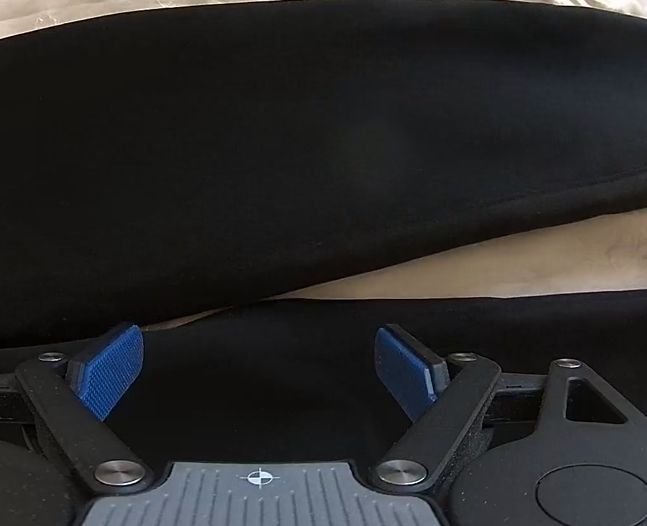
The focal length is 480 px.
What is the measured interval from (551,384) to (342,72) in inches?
6.83

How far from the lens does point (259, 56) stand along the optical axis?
0.211 metres

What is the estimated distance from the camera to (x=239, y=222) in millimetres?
207

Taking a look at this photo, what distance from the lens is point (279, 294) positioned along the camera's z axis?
0.689ft

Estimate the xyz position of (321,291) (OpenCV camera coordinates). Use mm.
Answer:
(-1, 13, 211)

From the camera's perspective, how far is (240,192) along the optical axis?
209 millimetres

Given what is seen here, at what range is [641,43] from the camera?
0.718ft

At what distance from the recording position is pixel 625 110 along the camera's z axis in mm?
217

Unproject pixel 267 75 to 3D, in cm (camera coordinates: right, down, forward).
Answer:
(-2.5, -8.9, 21.1)

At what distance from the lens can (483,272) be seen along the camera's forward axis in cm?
21.3

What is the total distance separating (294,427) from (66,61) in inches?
8.49

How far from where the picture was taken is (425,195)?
21.1 cm

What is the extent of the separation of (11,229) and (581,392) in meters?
0.246

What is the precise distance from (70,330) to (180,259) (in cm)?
6.5

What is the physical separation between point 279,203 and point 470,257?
0.300 feet

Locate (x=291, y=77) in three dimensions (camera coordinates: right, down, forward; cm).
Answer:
(-1.4, -8.7, 21.2)

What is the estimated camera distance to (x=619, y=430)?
0.226 ft

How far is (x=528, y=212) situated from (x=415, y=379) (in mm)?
133
